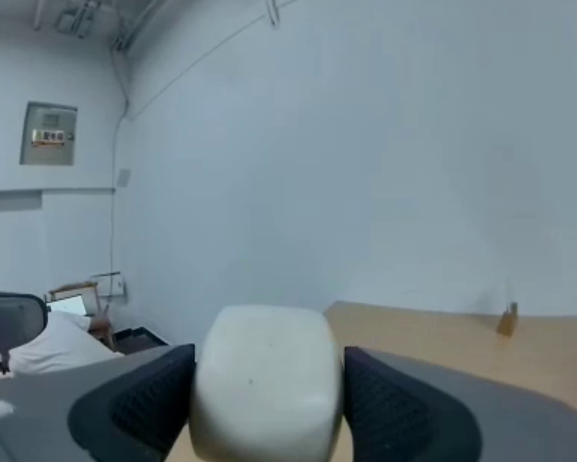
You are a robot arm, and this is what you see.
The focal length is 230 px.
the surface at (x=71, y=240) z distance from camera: 134.9 centimeters
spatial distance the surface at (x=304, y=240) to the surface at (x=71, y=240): 183.2 centimeters
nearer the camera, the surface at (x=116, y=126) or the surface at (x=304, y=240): the surface at (x=304, y=240)
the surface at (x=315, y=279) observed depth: 84.1 centimeters
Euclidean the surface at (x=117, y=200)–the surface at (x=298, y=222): 172.2 centimeters
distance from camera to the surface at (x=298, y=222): 86.1 centimeters
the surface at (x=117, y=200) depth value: 165.9 centimeters
